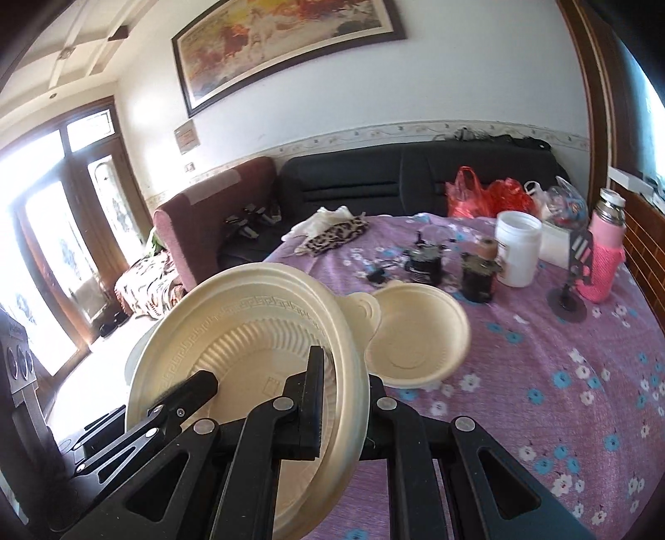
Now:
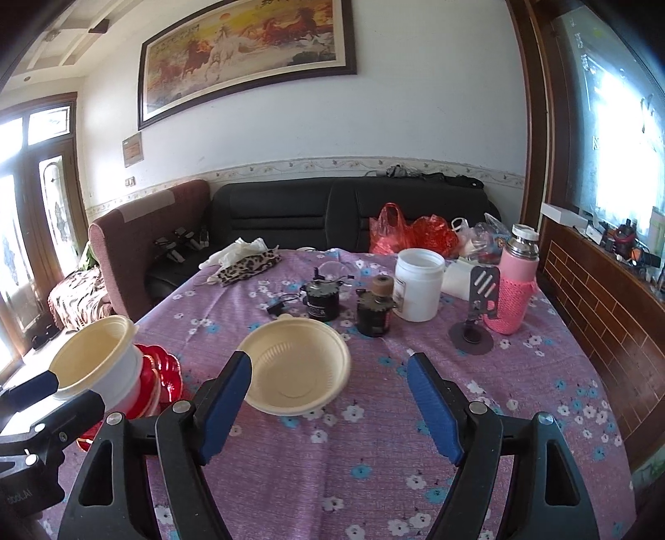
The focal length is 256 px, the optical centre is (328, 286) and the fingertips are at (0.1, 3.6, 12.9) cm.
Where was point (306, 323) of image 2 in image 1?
[418, 288]
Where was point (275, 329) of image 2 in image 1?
[386, 296]
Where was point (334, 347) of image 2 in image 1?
[451, 313]
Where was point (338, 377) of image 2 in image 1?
[458, 344]
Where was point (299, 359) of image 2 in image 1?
[414, 327]
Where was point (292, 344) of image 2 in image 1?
[404, 312]
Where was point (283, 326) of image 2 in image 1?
[394, 293]
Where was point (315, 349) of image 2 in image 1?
[430, 315]
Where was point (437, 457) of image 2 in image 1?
[546, 427]
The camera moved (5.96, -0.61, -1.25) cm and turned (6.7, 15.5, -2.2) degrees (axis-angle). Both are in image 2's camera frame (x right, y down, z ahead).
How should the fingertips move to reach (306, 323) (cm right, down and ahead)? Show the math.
Same point in image 1: (418, 288)
Lens distortion: too large to triangulate
Estimated depth ≈ 35.5 cm
Right of the camera = (x − centre x) × depth ÷ focal length = (306 − 328) × 35.5 ÷ 256 = -3.1 cm
Down from the camera = (y − centre y) × depth ÷ focal length = (323 − 286) × 35.5 ÷ 256 = 5.1 cm
From the fingertips = (right, down, depth) − fingertips = (-3.1, 5.1, 35.5) − (0.1, 3.6, 12.9) = (-3.2, 1.5, 22.6) cm
Would the fingertips close on that exact spot? no
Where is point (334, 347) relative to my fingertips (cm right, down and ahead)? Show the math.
Same point in image 1: (451, 313)
Lens distortion: too large to triangulate
Estimated depth ≈ 32.8 cm
Right of the camera ≈ 0.8 cm
Down from the camera ≈ 8.0 cm
From the fingertips = (right, down, depth) − fingertips = (0.8, 8.0, 32.8) − (0.1, 3.6, 12.9) = (0.7, 4.4, 19.9) cm
Would the fingertips close on that exact spot? no
